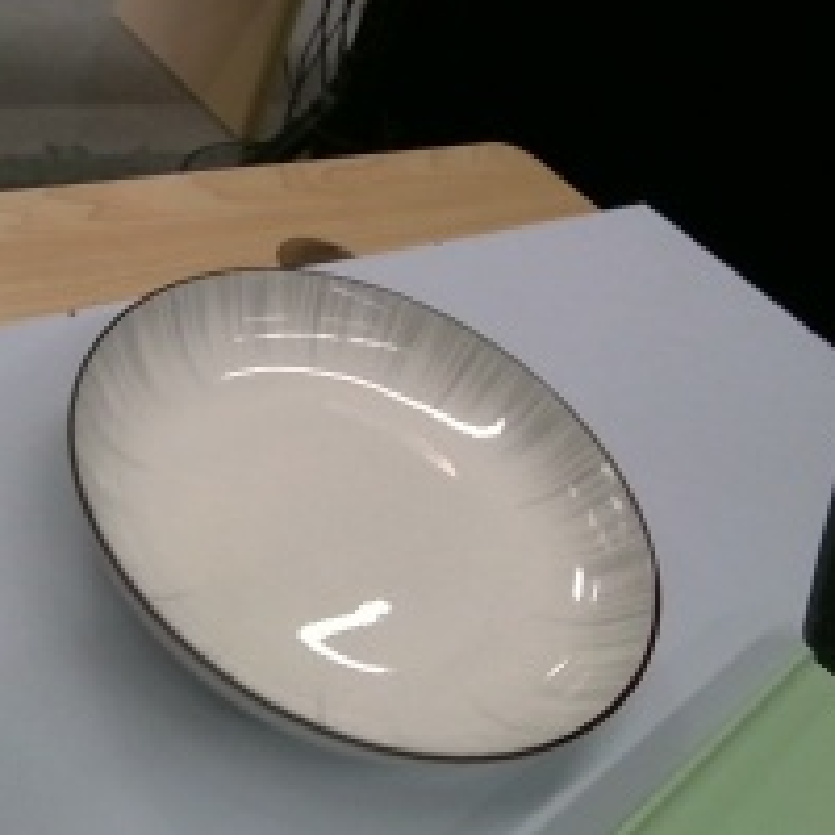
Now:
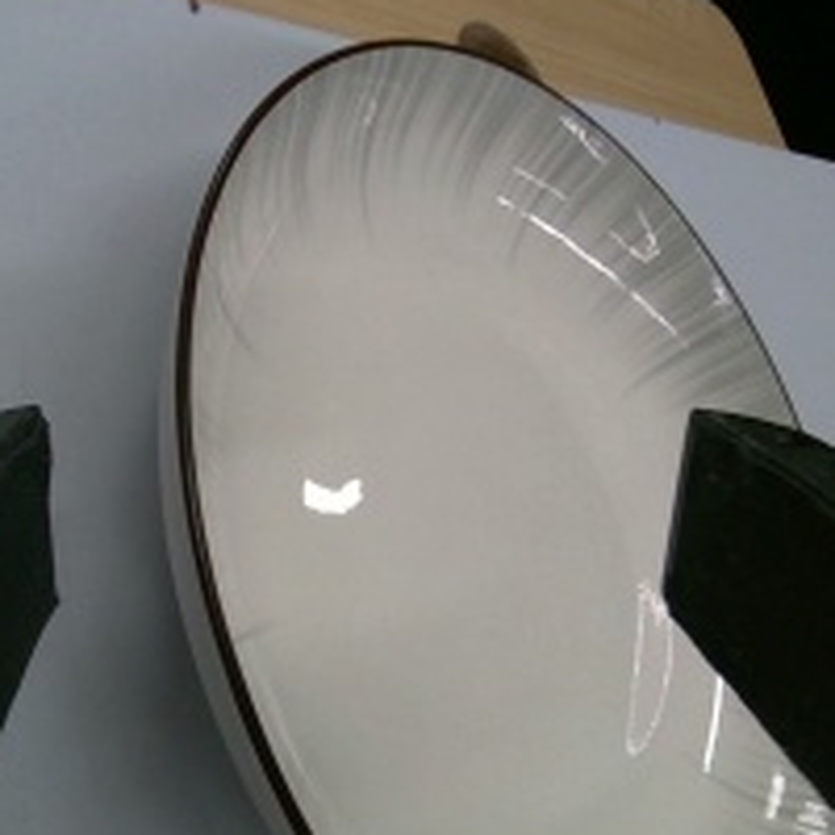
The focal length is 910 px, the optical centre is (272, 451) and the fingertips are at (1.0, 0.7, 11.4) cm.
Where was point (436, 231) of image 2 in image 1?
[252, 367]
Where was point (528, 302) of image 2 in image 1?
[342, 385]
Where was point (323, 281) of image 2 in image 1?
[185, 418]
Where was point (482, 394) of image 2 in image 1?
[325, 446]
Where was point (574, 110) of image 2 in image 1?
[305, 272]
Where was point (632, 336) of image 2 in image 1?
[422, 377]
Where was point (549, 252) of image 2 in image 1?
[338, 352]
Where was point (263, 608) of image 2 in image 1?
[178, 583]
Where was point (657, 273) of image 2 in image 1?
[415, 337]
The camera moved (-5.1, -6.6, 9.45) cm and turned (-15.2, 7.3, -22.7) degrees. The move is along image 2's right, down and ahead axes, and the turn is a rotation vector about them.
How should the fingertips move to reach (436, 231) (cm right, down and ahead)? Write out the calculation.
Match in image 1: (252, 367)
Lens distortion: small
With the camera's turn undone = (252, 367) rotated by (15.2, -7.3, 22.7) degrees = (219, 91)
Disparity in x = 219 − 436 = -217 px
Pixels from centre = 219 − 272 = -53 px
Depth = (focal length × move right − pixels from centre × move ahead) ÷ disparity = (910 × (-5.1) − (-53) × 9.45) ÷ (-217) = (-4641 − (-500.85)) ÷ (-217) = -4140.15 ÷ (-217) = 19.1 cm
Right of the camera = (x − centre x) × depth ÷ focal length = (436 − 272) × 19.1 ÷ 910 = 3.4 cm
Down from the camera = (y − centre y) × depth ÷ focal length = (231 − 451) × 19.1 ÷ 910 = -4.6 cm
Offset = (right, down, depth) − fingertips = (3.4, -4.6, 19.1) − (1.0, 0.7, 11.4) = (2.4, -5.3, 7.7) cm
Between the fingers? no
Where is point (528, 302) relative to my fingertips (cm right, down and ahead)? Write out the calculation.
Match in image 1: (342, 385)
Lens distortion: small
With the camera's turn undone = (342, 385) rotated by (15.2, -7.3, 22.7) degrees = (299, 150)
Disparity in x = 299 − 528 = -229 px
Pixels from centre = 299 − 272 = 27 px
Depth = (focal length × move right − pixels from centre × move ahead) ÷ disparity = (910 × (-5.1) − 27 × 9.45) ÷ (-229) = (-4641 − 255.15) ÷ (-229) = -4896.15 ÷ (-229) = 21.4 cm
Right of the camera = (x − centre x) × depth ÷ focal length = (528 − 272) × 21.4 ÷ 910 = 6.0 cm
Down from the camera = (y − centre y) × depth ÷ focal length = (302 − 451) × 21.4 ÷ 910 = -3.5 cm
Offset = (right, down, depth) − fingertips = (6.0, -3.5, 21.4) − (1.0, 0.7, 11.4) = (5.0, -4.2, 10.0) cm
Between the fingers? no
